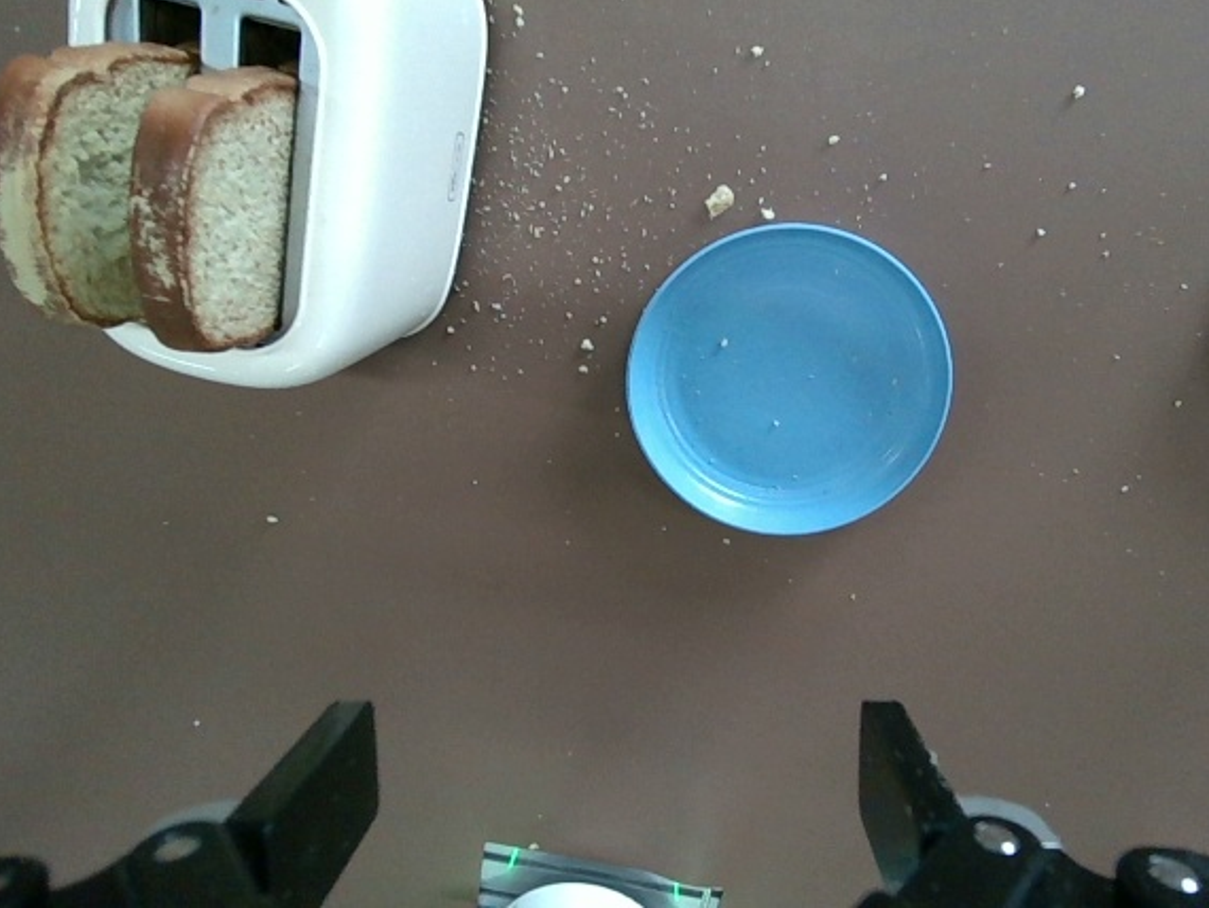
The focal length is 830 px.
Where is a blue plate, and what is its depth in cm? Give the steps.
Location: (790, 365)
Edge pixels: (628, 379), (951, 379)
Size in pixels = 951 - 628 = 323 px
Real size ≈ 19.6 cm
Depth = focal length * real size / size in pixels = 830 * 19.6 / 323 = 50.4 cm
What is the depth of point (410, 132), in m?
0.381
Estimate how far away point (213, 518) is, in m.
0.576
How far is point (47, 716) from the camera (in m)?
0.638
